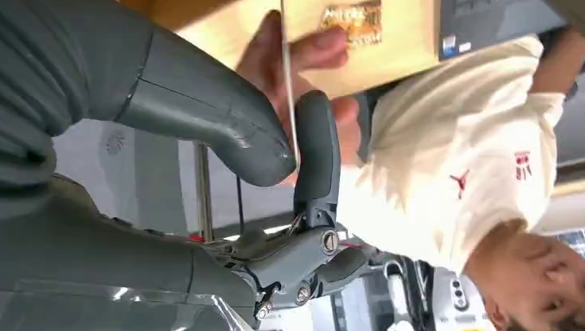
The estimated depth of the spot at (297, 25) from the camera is 0.40 m.
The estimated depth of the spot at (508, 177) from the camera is 0.63 m.
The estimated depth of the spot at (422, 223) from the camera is 0.62 m.
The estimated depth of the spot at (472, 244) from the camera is 0.60 m.
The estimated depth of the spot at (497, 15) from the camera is 0.42 m.
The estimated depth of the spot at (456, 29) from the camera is 0.43 m.
